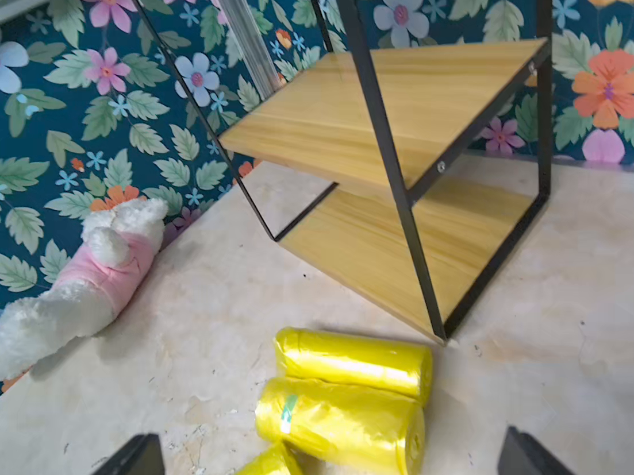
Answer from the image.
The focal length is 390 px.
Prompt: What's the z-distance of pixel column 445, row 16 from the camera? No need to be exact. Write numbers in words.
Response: twenty inches

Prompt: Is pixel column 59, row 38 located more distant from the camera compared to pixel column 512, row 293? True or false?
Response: true

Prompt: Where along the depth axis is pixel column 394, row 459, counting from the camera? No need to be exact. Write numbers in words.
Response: eleven inches

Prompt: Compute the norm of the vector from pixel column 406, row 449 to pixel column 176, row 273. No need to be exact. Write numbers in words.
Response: eighteen inches

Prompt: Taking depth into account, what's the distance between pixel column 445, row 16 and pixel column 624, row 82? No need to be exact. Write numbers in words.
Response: nine inches

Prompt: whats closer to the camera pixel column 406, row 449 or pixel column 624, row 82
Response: pixel column 406, row 449

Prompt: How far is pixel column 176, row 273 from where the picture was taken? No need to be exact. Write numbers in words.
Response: twenty-four inches

